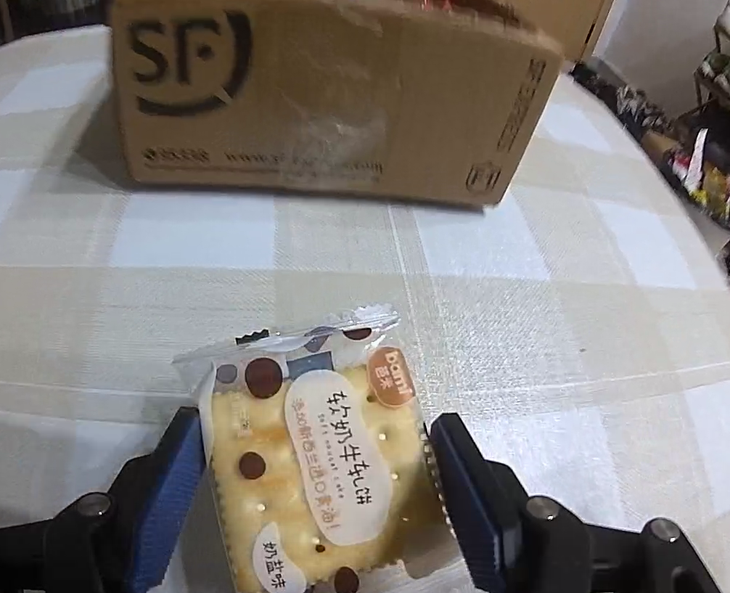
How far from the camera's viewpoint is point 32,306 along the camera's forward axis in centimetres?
18.7

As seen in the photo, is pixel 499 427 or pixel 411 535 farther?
pixel 499 427

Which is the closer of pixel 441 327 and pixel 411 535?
pixel 411 535

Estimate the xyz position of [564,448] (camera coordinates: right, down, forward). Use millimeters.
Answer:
(101, 74, 198)

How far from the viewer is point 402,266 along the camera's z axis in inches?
9.66

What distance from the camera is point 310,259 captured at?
23.7 cm

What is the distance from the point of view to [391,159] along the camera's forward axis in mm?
240

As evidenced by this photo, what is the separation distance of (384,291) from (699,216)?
3.572 ft

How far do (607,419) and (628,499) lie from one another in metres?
0.05

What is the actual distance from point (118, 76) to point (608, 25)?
3.30m

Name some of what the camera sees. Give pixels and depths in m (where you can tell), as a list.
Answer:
- checked tablecloth (549,297): 0.255 m
- open brown SF Express box (316,94): 0.203 m
- clear-wrapped cracker pack (313,472)

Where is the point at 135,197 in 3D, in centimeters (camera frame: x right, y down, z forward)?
(-14.0, -6.2, 24.3)

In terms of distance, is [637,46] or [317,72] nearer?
[317,72]

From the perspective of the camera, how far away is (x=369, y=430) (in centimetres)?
11.2

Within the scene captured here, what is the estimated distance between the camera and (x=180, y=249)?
226 millimetres

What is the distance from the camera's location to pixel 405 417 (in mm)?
115

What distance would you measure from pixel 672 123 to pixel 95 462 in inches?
95.48

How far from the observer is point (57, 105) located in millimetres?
296
